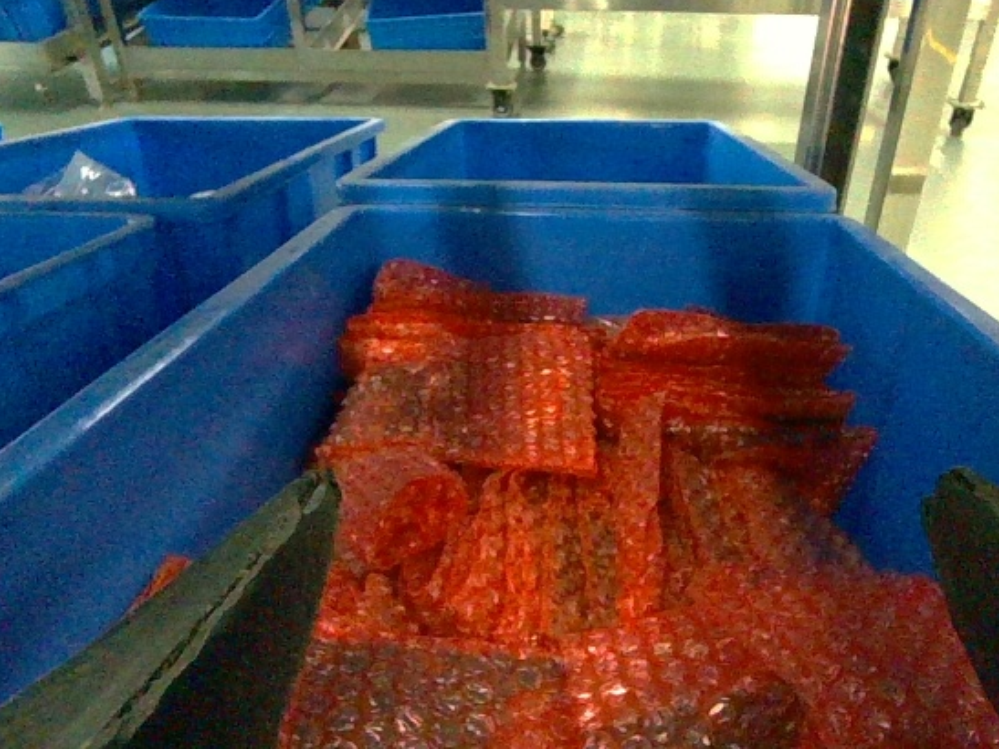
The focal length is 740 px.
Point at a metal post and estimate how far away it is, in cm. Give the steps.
Pixel: (866, 10)
Opposite edges: (821, 21), (878, 34)
Size in the image = √((878 - 821)² + (34 - 21)²) = 58 px
Physical size ≈ 5.4 cm
Distance = focal length × physical size / size in the image = 740 × 5.4 / 58 = 68.9 cm
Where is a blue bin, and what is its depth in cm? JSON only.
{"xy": [488, 163], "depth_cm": 93.5}
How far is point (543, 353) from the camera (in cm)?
42.2
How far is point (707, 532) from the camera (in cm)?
33.3
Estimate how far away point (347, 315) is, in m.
0.47
